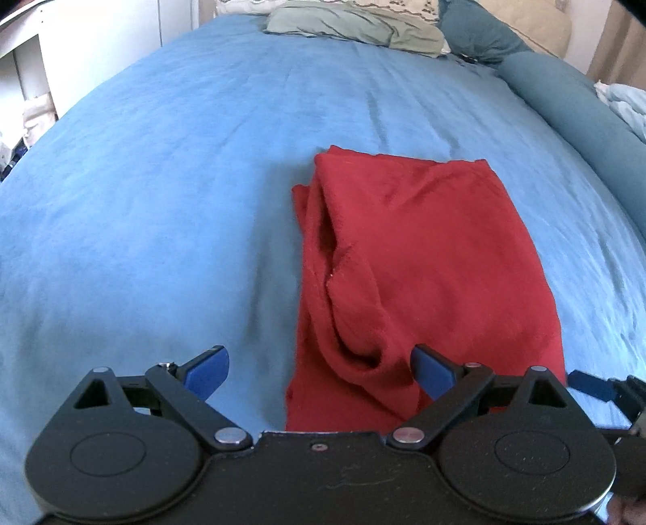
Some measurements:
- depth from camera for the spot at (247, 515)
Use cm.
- 3.9 cm
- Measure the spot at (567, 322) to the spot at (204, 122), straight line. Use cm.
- 49.0 cm
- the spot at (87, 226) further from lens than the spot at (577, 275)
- no
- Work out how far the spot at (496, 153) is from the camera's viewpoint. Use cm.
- 40.5 cm
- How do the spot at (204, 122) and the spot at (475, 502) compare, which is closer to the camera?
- the spot at (475, 502)
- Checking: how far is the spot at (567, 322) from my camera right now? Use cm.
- 23.7 cm
